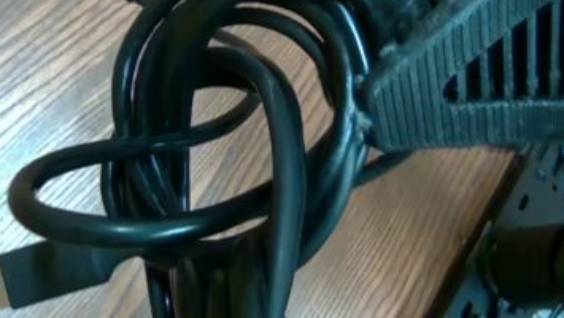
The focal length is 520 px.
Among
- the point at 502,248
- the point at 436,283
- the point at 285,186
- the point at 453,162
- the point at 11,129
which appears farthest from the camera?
the point at 453,162

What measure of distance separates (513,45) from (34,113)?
312 mm

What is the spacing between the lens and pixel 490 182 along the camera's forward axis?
473 mm

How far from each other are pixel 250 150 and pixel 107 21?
139 millimetres

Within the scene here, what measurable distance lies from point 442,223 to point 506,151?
104 mm

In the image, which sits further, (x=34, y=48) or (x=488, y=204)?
(x=488, y=204)

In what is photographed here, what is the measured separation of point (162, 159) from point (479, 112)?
65mm

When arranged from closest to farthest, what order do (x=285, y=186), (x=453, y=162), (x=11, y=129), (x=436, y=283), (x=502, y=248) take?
(x=285, y=186), (x=11, y=129), (x=502, y=248), (x=436, y=283), (x=453, y=162)

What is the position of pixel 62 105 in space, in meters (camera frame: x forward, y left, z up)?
(0.342, 0.148, 0.036)

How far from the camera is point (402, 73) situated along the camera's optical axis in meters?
0.098

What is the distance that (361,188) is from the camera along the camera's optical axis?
1.375 ft

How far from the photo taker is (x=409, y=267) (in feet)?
1.375

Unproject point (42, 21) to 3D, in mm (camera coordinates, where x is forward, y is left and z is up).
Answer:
(350, 166, 95)

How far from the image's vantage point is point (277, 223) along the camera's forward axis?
3.24 inches

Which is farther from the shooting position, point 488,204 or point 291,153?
point 488,204

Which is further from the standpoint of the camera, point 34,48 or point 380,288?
point 380,288

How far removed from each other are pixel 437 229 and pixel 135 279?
9.87 inches

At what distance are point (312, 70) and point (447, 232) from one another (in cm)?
17.7

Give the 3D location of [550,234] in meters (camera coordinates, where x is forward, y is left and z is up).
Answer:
(0.356, -0.180, -0.051)

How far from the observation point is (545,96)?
0.104 metres

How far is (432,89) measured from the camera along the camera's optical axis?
0.327ft

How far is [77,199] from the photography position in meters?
0.330

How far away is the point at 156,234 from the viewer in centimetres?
9.0
